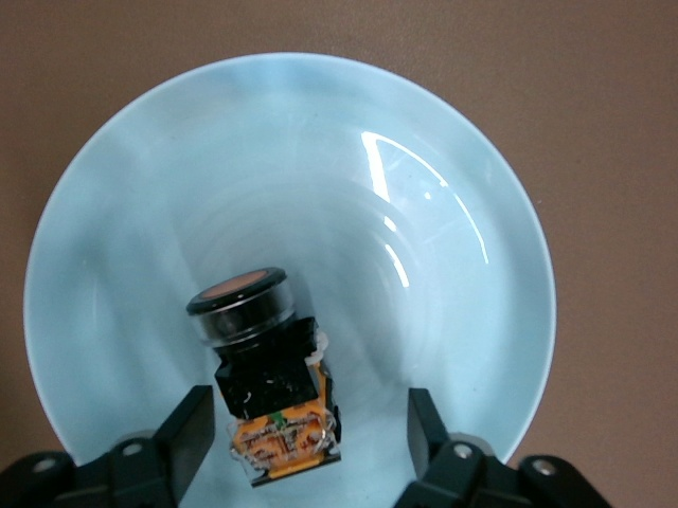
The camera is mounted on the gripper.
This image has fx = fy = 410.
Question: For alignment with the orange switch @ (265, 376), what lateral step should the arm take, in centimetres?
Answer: 1.4 cm left.

